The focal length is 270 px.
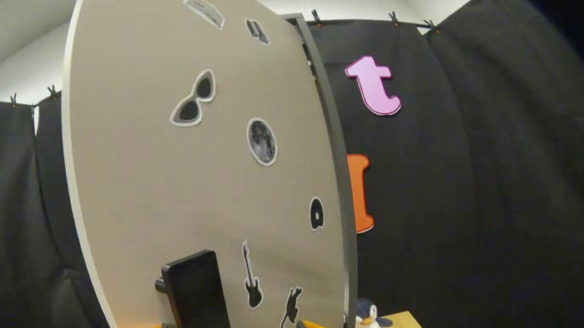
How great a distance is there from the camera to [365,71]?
0.910m

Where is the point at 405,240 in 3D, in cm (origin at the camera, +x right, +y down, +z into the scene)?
(39.9, 27.0, 84.9)

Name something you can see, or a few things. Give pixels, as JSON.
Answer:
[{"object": "door", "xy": [183, 180]}]

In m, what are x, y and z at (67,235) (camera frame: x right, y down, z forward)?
(-0.896, 0.295, 0.791)

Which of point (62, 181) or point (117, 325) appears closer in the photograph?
point (117, 325)

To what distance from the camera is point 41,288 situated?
1.988ft

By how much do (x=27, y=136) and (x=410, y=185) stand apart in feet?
5.171

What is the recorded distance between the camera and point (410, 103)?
893 millimetres

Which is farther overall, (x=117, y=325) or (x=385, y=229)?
(x=385, y=229)

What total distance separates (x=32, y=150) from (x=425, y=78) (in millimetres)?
1647

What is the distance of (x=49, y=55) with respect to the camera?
1.005 meters

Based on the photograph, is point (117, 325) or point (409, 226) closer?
point (117, 325)

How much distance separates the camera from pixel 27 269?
59.3 centimetres

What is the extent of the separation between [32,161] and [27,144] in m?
0.101

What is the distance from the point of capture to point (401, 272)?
83.7 centimetres

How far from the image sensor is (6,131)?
2.265 feet

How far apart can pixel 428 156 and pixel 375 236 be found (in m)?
0.366

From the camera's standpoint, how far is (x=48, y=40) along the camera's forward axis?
104.2 cm
